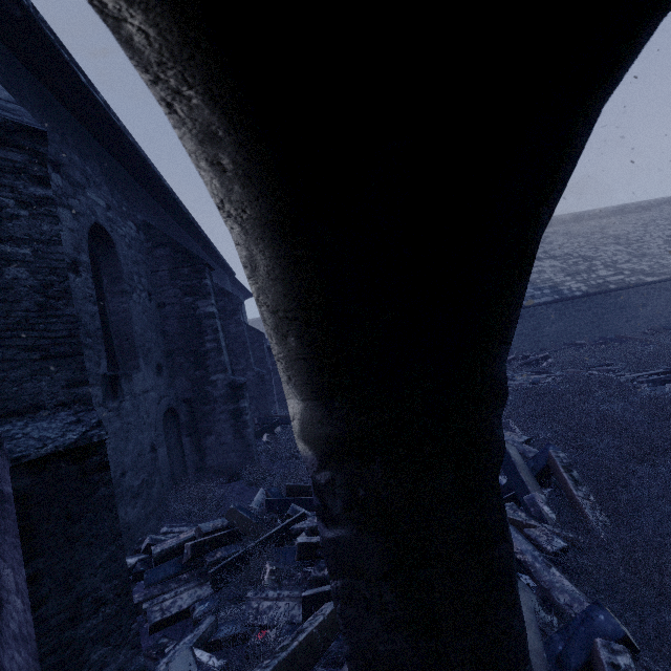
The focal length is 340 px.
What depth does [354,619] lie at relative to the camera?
1462 millimetres

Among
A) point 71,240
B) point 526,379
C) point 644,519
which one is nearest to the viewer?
point 644,519

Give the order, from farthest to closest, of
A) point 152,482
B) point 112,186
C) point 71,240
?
point 112,186 > point 152,482 > point 71,240

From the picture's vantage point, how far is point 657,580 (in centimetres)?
246

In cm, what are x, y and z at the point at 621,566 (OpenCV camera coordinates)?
(215, 174, 253)

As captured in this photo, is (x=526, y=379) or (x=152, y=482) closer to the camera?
(x=152, y=482)

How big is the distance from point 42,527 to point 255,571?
6.67 ft

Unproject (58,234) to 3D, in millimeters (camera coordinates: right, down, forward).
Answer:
(-2543, -928, 3076)

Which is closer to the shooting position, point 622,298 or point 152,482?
point 152,482

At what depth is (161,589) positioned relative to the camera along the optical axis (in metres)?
3.85

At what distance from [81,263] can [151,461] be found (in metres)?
3.52

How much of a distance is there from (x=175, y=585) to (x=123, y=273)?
5213 mm

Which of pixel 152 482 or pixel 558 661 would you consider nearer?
pixel 558 661

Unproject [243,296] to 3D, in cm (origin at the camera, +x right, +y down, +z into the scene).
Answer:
(-633, -271, 2314)

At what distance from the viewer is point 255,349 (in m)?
16.1

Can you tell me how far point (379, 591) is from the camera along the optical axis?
4.76 feet

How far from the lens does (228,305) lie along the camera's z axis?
1191 cm

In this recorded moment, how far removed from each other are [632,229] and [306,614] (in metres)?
29.7

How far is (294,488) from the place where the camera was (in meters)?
5.15

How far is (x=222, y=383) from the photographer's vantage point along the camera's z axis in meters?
7.66

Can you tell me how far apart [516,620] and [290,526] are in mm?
3217

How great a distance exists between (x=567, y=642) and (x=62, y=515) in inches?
141

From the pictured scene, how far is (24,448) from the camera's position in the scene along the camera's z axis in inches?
95.8
